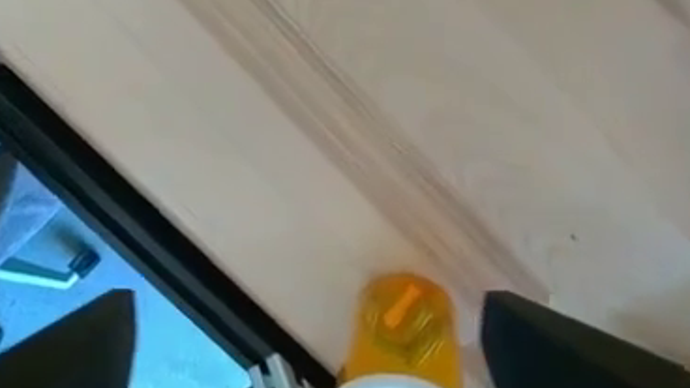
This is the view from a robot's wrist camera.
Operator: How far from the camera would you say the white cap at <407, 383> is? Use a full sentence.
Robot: In this image, the depth of the white cap at <407, 383> is roughly 0.174 meters.
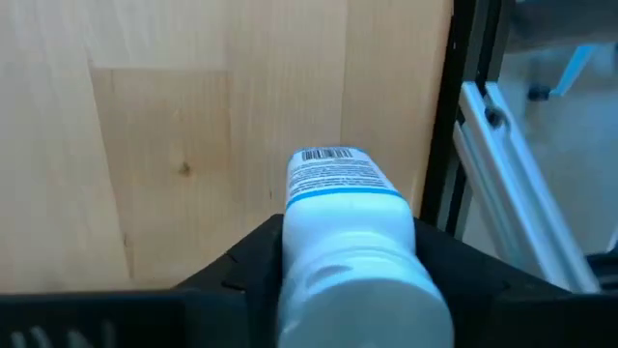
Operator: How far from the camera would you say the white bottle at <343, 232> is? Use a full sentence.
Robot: In this image, the depth of the white bottle at <343, 232> is roughly 0.075 meters.
